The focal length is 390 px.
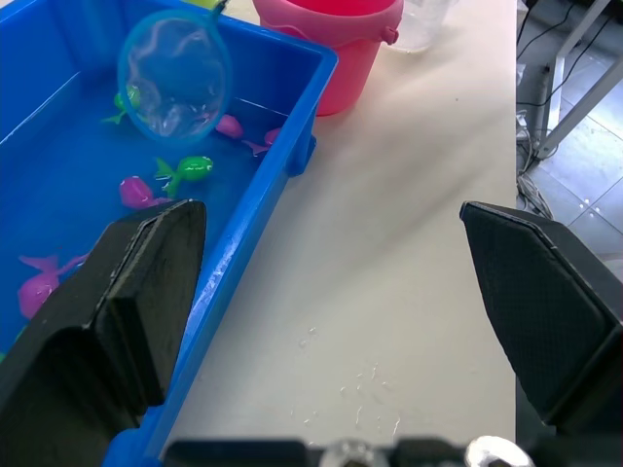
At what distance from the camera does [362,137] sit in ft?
1.110

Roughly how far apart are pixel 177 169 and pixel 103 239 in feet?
0.650

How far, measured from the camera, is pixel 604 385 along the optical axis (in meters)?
0.058

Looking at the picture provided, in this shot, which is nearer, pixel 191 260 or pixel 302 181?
pixel 191 260

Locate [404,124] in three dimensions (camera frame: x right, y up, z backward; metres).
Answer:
(0.090, 0.103, -0.359)

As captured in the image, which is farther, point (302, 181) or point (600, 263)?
point (302, 181)

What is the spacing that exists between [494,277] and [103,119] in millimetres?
284

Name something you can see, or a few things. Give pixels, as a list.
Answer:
- clear cup (421,22)

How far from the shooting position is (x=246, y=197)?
0.611ft

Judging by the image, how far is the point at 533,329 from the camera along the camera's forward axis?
7.0cm

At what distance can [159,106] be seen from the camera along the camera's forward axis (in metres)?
0.229

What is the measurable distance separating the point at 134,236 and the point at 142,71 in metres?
0.187

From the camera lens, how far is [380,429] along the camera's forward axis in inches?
8.50

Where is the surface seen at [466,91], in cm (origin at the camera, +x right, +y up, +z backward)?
(16.7, 15.0, -40.3)

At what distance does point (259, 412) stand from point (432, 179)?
22.7cm

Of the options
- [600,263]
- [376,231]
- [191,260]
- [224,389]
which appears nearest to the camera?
[600,263]

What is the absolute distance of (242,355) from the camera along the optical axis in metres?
0.223

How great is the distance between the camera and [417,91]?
1.283 ft
